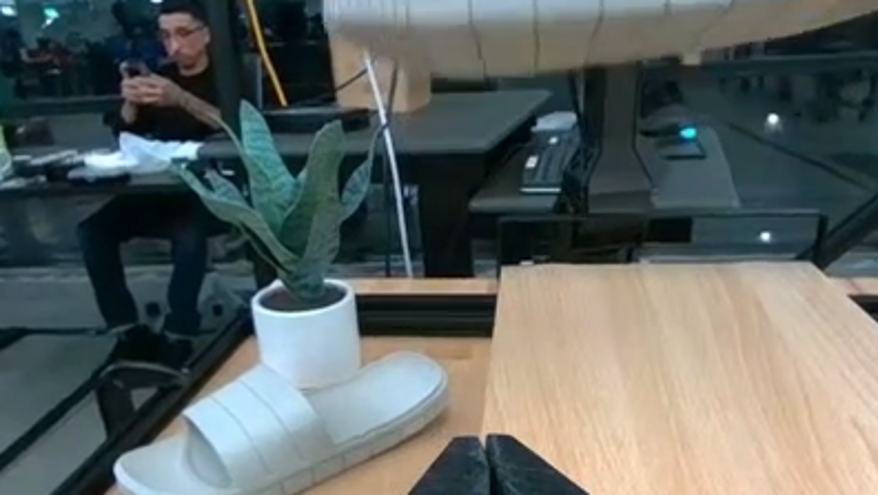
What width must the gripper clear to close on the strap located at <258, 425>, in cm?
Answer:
about 9.0 cm
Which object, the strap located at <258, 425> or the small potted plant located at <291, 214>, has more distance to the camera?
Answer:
the small potted plant
